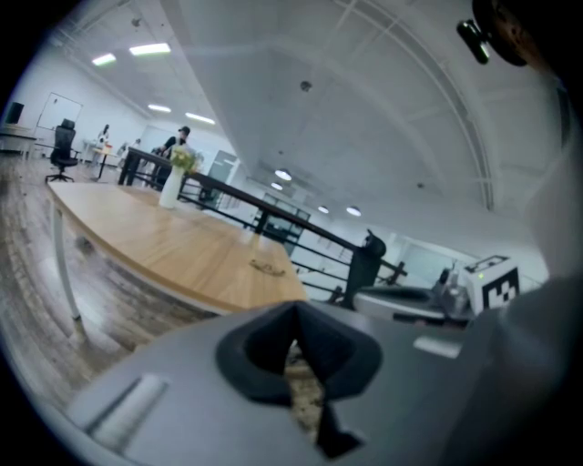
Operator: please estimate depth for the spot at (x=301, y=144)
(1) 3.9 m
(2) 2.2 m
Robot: 1
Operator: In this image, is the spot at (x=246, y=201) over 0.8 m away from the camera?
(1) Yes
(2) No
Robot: 1
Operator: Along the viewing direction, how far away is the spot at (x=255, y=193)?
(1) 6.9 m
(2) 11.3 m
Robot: 1
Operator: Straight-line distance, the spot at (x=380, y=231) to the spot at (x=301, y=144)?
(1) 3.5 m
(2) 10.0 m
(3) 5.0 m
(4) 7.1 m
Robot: 3
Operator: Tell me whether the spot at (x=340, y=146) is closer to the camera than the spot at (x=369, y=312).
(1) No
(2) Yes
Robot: 1
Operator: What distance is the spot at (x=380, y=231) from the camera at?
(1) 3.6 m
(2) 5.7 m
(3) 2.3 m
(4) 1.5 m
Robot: 2
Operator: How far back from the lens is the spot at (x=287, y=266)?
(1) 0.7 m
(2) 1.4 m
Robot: 1
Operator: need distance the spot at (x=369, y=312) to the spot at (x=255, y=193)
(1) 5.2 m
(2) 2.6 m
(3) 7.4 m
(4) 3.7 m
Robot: 3
